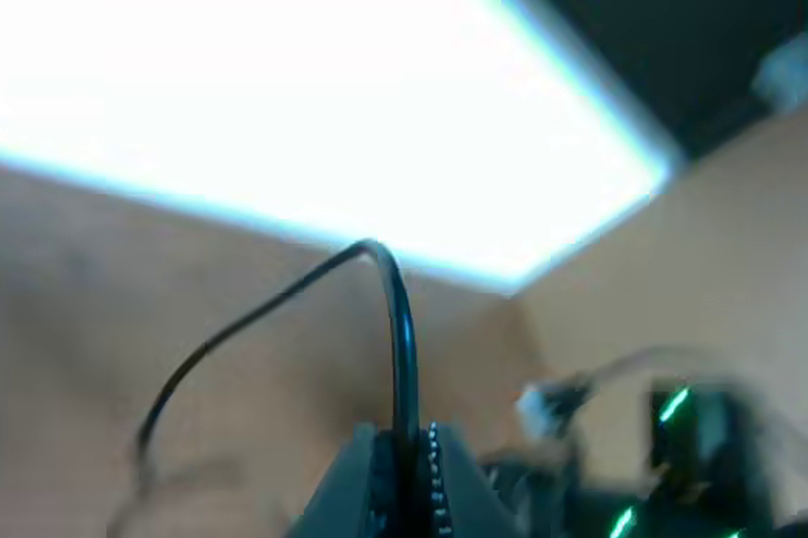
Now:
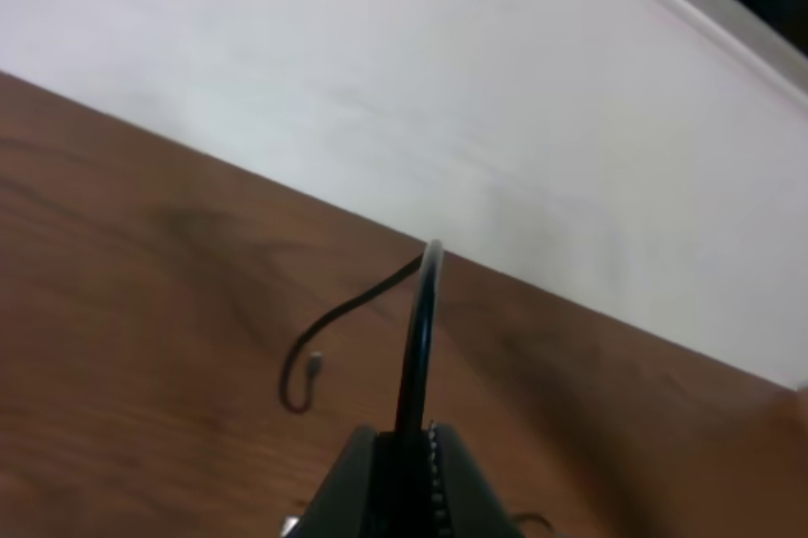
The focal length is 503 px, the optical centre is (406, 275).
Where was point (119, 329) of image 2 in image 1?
out of view
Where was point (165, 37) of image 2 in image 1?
out of view
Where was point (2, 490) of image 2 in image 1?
out of view
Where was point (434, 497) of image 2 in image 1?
on the gripper
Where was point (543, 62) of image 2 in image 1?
out of view
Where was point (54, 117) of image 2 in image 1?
out of view
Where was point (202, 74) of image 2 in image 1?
out of view
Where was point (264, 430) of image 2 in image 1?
out of view
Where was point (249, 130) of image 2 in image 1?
out of view
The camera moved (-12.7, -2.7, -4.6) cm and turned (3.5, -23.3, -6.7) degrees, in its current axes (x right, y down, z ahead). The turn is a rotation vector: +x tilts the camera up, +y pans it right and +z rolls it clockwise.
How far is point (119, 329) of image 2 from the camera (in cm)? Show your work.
In image 1: out of view, so can't triangulate
Depth ≈ 40.5 cm
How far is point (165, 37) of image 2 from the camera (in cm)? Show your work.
In image 1: out of view, so can't triangulate
Depth ≈ 44.2 cm
